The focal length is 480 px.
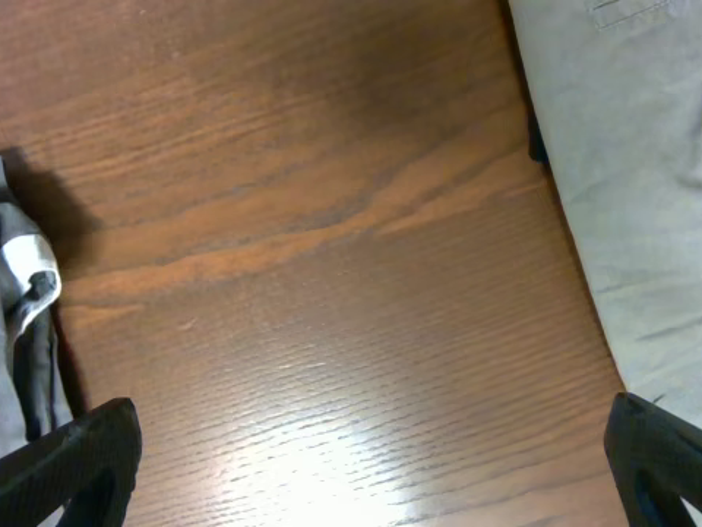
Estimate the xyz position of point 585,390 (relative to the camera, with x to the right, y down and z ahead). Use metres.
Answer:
(0.133, 0.072, 0.262)

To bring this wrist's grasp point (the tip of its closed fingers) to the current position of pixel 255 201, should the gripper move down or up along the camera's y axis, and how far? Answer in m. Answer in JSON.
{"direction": "up", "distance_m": 0.070}

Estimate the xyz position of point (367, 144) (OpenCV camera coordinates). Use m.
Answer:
(0.010, -0.068, 0.269)

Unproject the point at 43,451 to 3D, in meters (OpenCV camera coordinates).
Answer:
(-0.048, 0.030, 0.076)

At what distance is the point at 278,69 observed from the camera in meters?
0.271

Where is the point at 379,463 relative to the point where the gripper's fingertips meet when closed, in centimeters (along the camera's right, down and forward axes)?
(1.3, 7.9, 17.4)

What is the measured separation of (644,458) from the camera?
77 millimetres

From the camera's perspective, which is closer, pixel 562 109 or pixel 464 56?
pixel 562 109

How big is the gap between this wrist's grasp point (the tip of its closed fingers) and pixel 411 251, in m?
0.180

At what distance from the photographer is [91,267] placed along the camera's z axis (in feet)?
0.908

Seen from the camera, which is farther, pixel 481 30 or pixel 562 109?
pixel 481 30

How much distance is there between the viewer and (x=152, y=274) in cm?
27.5

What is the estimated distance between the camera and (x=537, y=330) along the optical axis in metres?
0.264

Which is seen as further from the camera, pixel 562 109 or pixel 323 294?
pixel 323 294

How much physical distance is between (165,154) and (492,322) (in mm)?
209

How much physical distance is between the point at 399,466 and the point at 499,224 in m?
0.148

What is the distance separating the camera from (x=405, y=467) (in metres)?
0.268

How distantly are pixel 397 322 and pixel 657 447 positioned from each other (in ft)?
0.644

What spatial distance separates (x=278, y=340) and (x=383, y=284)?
0.068 meters

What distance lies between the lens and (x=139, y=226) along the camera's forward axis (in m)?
0.275

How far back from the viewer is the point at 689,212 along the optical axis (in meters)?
0.224

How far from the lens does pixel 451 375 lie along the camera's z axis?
0.267 meters

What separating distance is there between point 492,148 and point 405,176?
0.051 metres

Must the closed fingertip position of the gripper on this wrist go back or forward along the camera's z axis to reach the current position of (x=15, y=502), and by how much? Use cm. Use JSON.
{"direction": "back", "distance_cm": 2.5}

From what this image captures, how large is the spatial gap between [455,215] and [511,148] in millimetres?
49
